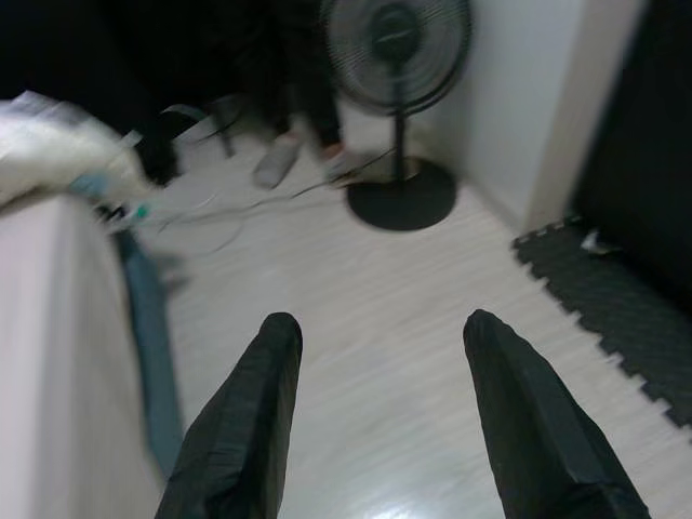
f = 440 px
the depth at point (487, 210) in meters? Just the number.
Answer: 1.212
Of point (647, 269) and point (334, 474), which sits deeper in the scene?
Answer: point (647, 269)
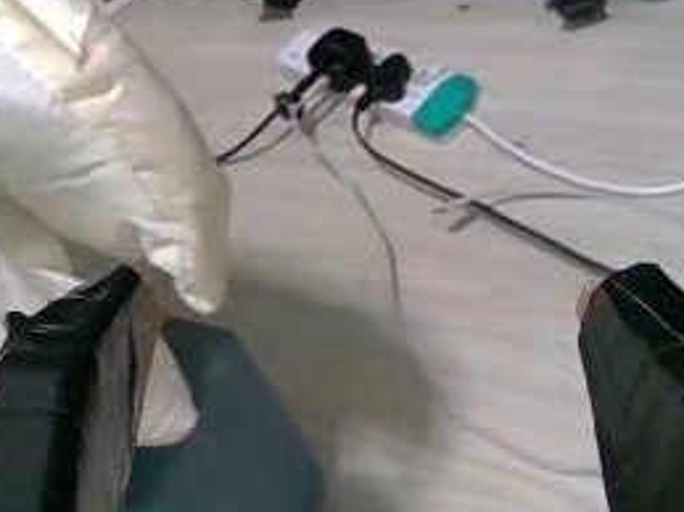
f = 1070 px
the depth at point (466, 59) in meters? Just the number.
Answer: 0.886
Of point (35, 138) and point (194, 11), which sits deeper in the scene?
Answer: point (194, 11)
